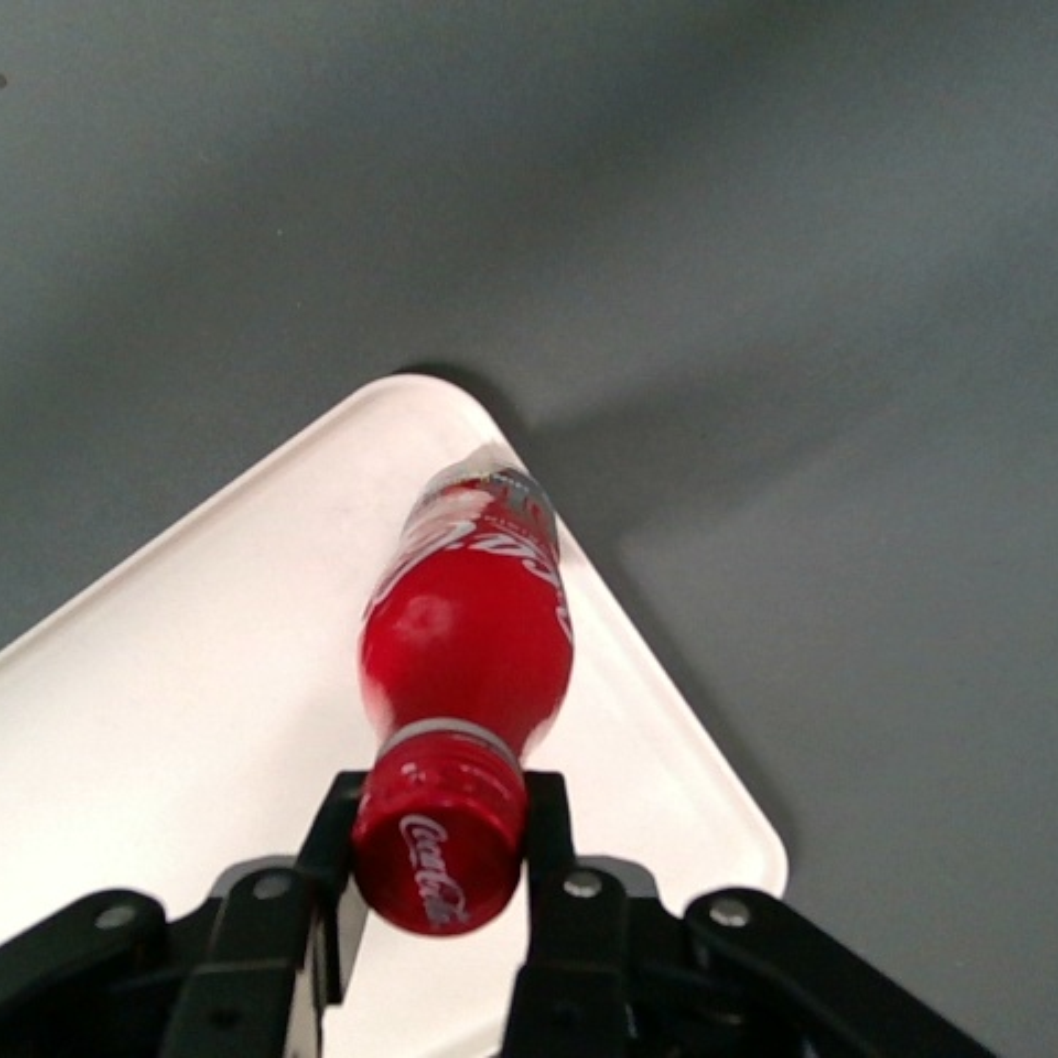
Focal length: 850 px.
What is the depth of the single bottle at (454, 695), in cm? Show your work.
Actual span ~ 4.1 cm
Endpoints: (362, 691), (562, 700)
Span in pixels = sqrt((562 - 362)**2 + (700 - 691)**2) = 200 px
Distance from the camera = focal length * actual span / span in pixels = 850 * 4.1 / 200 = 17.4 cm
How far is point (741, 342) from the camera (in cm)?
29.2
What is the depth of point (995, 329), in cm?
28.4
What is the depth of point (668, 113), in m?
0.275
